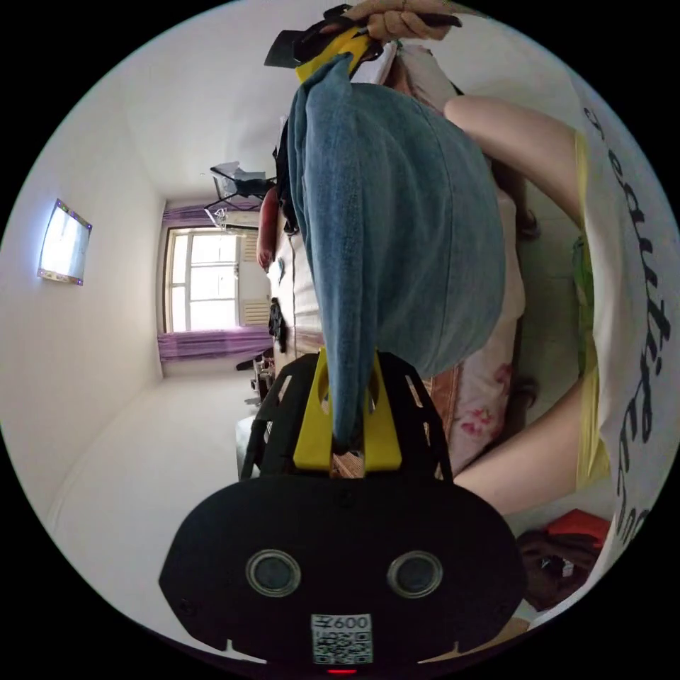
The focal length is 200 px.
Input: Is the distance from the camera to the spot at pixel x=389, y=448 greater than the distance to the spot at pixel x=303, y=302? Yes or no?
Output: No
Input: How far back from the lens is the spot at pixel x=240, y=324 (metres)? Digits only.
Output: 3.96
Input: Can you tell how far the spot at pixel x=207, y=399 is from the camera (metres)? Digits only.
Output: 2.74
Input: camera to the spot at pixel x=187, y=358 distance pls
In metres, please. Digits only.
Output: 3.35
Input: If I'm looking through this camera, how far away is the spot at pixel x=241, y=376 (metres)? Digits only.
Output: 3.77
Input: How far back from the lens is the spot at pixel x=214, y=375 (metres)? Digits only.
Output: 3.66
